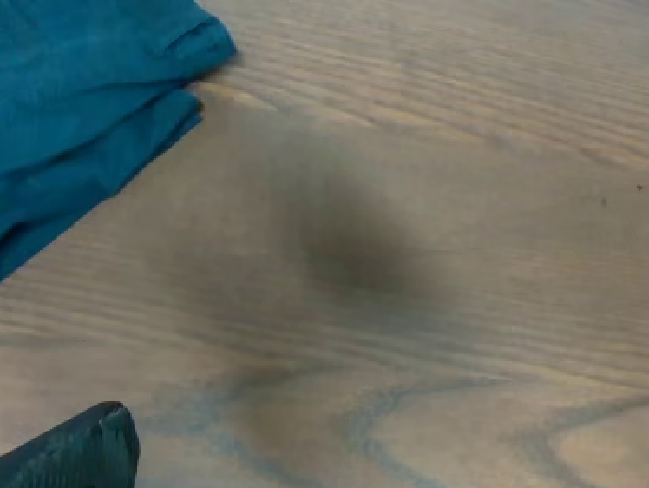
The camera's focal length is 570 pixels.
1. How far ahead of the fingertips is the navy cloth at (32, 40), measured along the gripper's pointing direction, in inches? Number only.
12.1
2. how much up/down does the arm need to go, in the tool frame, to face the navy cloth at (32, 40) straight on
In inches, please.
0.9 up
3. By how much, and which way, is the navy cloth at (32, 40) off to the side of the gripper, in inches?
9.5 to the left
